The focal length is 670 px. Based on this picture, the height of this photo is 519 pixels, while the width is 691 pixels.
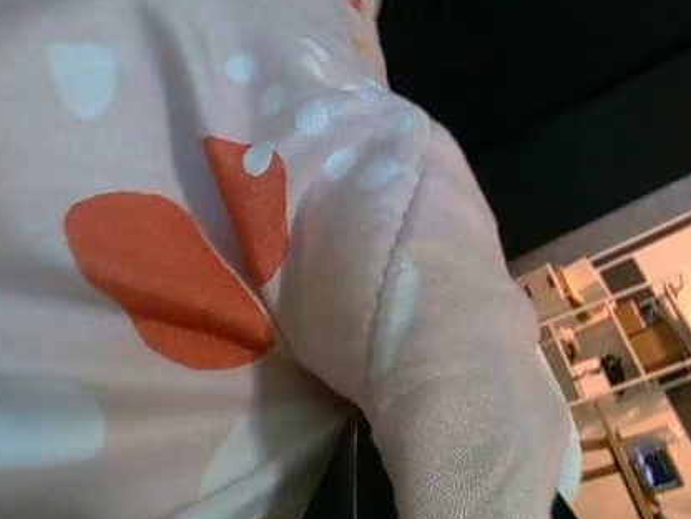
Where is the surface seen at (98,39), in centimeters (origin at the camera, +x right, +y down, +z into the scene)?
(-4.2, -3.8, 11.9)

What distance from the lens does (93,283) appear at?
101mm

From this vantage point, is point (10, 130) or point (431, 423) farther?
point (10, 130)

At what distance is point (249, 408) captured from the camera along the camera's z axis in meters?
0.101

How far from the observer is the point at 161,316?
103 millimetres

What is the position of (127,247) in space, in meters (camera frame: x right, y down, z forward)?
(-0.034, -0.002, 0.105)

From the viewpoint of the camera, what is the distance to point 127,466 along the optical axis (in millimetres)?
92

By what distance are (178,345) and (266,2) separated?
88 mm

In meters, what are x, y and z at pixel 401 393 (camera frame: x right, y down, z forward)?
(0.006, 0.015, 0.075)

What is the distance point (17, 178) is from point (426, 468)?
7.4 cm

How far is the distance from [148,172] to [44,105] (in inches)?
0.72

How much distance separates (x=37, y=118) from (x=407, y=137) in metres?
0.060

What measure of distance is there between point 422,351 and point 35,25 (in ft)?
0.286

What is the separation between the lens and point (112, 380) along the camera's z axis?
0.097 metres

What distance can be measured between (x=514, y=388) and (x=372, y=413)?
16mm

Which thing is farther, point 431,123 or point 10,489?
point 431,123

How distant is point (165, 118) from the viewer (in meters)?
0.120

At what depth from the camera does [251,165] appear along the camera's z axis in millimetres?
115

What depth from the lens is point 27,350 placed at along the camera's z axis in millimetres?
94

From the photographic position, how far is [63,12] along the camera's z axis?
11.9cm
